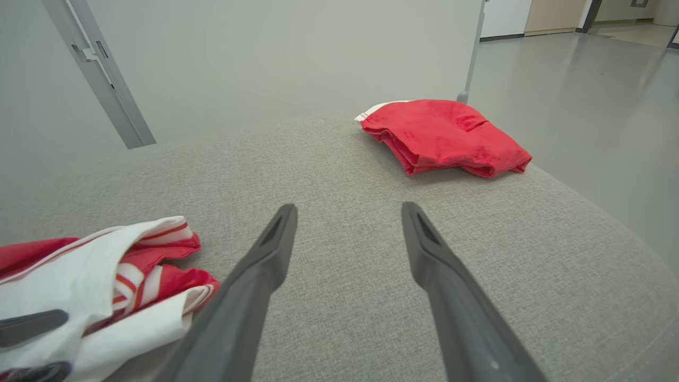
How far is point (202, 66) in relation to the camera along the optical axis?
62.8cm

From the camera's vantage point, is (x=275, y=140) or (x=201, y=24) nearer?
(x=275, y=140)

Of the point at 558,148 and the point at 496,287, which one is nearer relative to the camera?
the point at 496,287

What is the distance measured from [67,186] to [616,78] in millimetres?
3701

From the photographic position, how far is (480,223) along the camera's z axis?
23.5 centimetres

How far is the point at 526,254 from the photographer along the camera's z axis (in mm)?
211

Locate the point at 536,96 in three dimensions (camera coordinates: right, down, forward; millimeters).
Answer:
(1660, -781, 2133)

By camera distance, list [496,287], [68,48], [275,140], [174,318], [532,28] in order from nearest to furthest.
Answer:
1. [174,318]
2. [496,287]
3. [275,140]
4. [68,48]
5. [532,28]

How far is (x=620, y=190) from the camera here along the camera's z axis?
119.7cm

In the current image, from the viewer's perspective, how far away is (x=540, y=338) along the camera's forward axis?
0.166m

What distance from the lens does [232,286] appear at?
0.228 feet

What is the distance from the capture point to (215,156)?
34.8 centimetres

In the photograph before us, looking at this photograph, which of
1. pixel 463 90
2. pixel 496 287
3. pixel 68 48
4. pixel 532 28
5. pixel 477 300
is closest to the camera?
pixel 477 300

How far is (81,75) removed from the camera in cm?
56.2

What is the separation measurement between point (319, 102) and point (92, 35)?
20.98 inches

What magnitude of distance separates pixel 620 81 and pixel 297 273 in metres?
3.456

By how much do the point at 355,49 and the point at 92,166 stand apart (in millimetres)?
640

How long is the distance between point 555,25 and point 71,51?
16.424 ft

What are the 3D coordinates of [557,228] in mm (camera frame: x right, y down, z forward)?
(198, 36, 230)

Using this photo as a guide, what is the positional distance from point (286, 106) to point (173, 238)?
0.619 meters

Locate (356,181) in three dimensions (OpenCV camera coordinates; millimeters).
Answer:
(20, -9, 284)

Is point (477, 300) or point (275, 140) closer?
point (477, 300)

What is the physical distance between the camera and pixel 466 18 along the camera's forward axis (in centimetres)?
75.9
